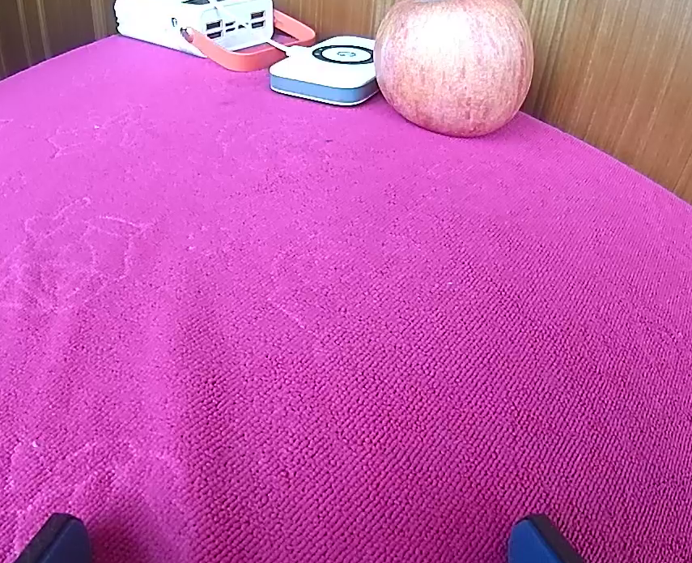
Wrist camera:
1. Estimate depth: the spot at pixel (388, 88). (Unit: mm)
247
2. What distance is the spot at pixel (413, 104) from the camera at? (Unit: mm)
239
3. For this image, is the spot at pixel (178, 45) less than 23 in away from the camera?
yes
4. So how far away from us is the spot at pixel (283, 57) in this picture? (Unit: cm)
31.7
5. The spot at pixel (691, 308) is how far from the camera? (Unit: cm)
17.5
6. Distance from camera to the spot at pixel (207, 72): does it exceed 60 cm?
no
